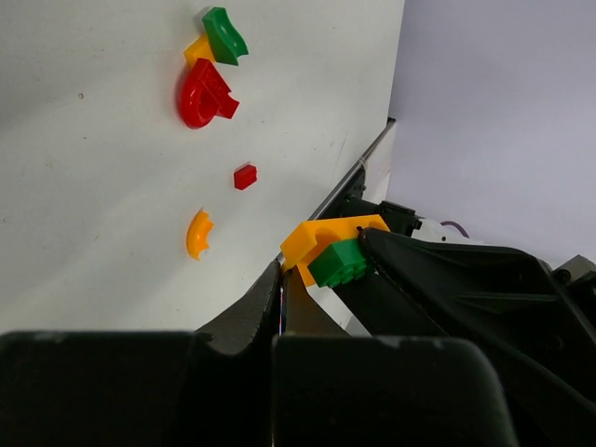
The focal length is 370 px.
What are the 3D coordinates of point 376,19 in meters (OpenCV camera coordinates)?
(0.116, -0.300, 0.525)

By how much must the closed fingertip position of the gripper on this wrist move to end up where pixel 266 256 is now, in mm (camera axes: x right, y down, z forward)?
(-32, 21, 314)

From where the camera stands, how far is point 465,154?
771mm

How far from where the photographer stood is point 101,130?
8.29 inches

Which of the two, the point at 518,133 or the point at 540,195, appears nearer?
the point at 518,133

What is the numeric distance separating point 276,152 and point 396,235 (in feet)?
0.900

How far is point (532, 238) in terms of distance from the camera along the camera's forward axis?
31.98 inches

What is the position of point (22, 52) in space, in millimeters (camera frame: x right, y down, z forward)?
(-125, -79, 165)

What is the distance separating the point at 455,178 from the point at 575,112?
246mm

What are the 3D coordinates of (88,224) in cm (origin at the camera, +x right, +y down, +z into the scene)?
(-12.9, -0.1, 22.3)

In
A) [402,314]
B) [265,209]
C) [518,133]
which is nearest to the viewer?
[402,314]

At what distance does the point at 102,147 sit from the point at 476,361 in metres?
0.233

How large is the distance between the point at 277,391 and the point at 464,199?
899 mm

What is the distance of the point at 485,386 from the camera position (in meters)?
0.031

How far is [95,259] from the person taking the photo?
0.776 feet

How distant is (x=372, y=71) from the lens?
1.913 feet

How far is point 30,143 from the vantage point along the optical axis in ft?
0.590

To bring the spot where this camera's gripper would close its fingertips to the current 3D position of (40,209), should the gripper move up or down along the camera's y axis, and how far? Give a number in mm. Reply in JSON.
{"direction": "up", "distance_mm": 26}

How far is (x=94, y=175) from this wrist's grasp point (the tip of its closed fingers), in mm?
141

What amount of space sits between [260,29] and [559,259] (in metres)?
0.839

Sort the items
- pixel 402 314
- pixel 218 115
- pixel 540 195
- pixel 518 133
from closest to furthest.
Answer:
1. pixel 402 314
2. pixel 218 115
3. pixel 518 133
4. pixel 540 195

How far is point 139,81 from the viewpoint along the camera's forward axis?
0.221m

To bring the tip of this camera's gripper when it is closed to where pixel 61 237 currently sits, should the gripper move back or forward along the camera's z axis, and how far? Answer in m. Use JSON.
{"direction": "forward", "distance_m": 0.061}

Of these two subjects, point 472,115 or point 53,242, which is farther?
point 472,115

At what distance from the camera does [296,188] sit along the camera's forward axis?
474 mm

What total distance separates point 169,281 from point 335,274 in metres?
0.221
